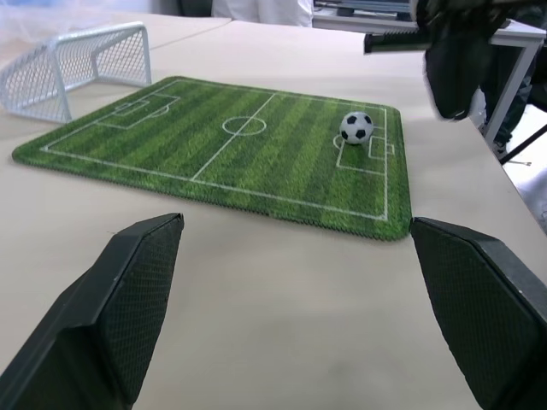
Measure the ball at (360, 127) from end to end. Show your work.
Actual span ≈ 2.4 cm
Opposite edges: (339, 127), (373, 127)
Span in the image = 373 − 339 = 34 px
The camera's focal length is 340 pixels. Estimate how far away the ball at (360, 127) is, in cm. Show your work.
Depth = focal length × actual span ÷ span in the image = 340 × 2.4 ÷ 34 = 24.0 cm
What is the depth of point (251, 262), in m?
0.142
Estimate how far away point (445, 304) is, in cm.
8.3
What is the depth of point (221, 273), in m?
0.135
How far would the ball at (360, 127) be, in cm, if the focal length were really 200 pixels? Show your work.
Depth = focal length × actual span ÷ span in the image = 200 × 2.4 ÷ 34 = 14.1 cm
